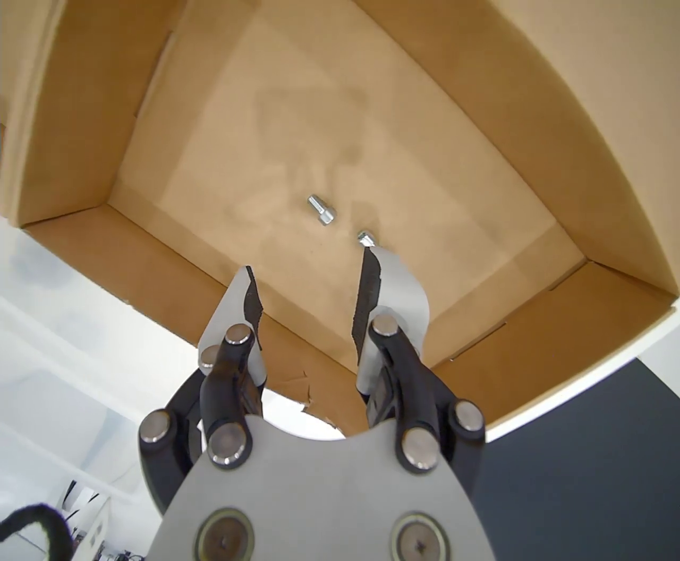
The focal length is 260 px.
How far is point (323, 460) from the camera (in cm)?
5.5
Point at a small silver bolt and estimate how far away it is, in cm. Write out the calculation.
Position in the image: (326, 213)
Edges: (308, 197), (332, 220)
Apparent size = √((332 − 308)² + (220 − 197)²) = 33 px
Actual size ≈ 2.2 cm
Distance from the camera = focal length × actual size / apparent size = 260 × 2.2 / 33 = 17.3 cm
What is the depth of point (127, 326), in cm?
25.2
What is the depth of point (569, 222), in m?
0.151
